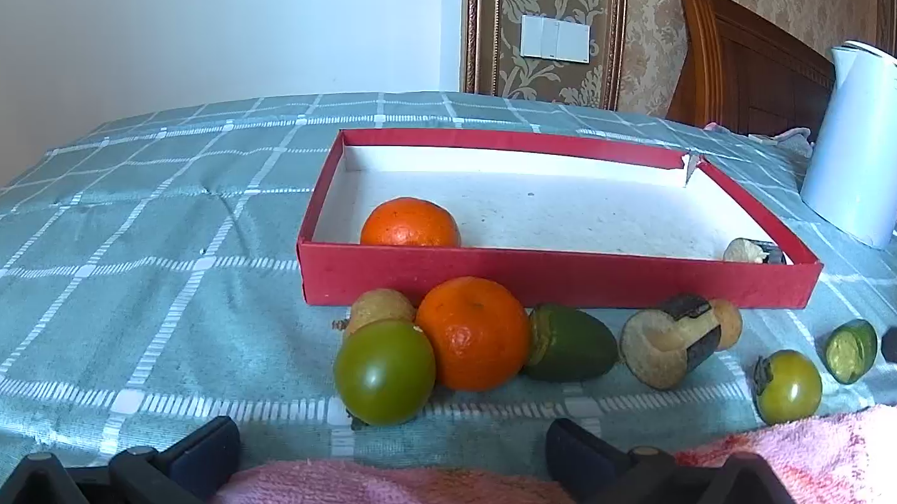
Query: Suppose a robot labels objects in order along a horizontal pass, and the orange at (410,223) gets an earlier label than the avocado. Did it start at the right or left?
Result: left
Query: If a curtain were drawn across the photo starting from the left edge, would the small green tomato at (789,387) be hidden before the centre is?
Result: no
Query: If a tool must reach the orange at (410,223) from the side facing the small green tomato at (789,387), is that right or left, from the camera's view?
Result: right
Query: Sharing only one half of the picture, left or right, which half would mostly leave out the wooden headboard at (744,53)?
Result: left
